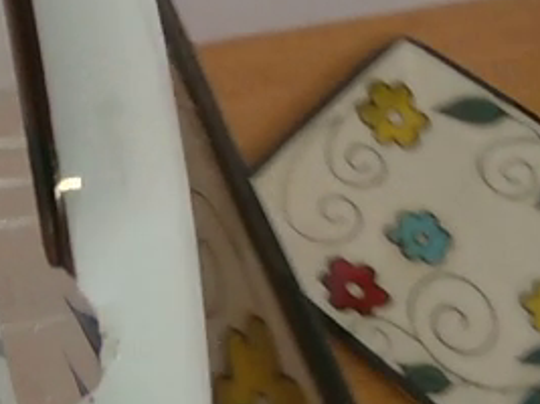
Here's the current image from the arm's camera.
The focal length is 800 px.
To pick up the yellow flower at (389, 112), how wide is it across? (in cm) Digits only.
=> 4.6
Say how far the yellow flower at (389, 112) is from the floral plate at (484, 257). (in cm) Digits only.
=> 10.8
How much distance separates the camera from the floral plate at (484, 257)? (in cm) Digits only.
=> 45.0
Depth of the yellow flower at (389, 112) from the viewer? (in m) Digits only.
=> 0.499
